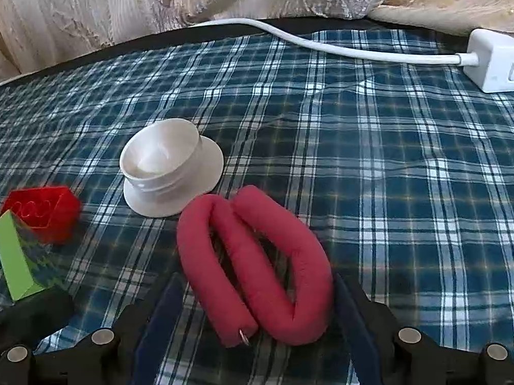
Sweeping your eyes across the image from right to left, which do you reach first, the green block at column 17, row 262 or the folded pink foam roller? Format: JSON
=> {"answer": "the folded pink foam roller"}
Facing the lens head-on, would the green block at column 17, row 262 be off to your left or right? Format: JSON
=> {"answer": "right"}
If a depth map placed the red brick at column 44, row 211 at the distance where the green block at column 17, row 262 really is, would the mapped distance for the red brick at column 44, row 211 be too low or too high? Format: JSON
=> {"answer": "too low"}
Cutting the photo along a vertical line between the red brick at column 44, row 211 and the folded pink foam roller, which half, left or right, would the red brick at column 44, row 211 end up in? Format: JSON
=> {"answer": "left"}
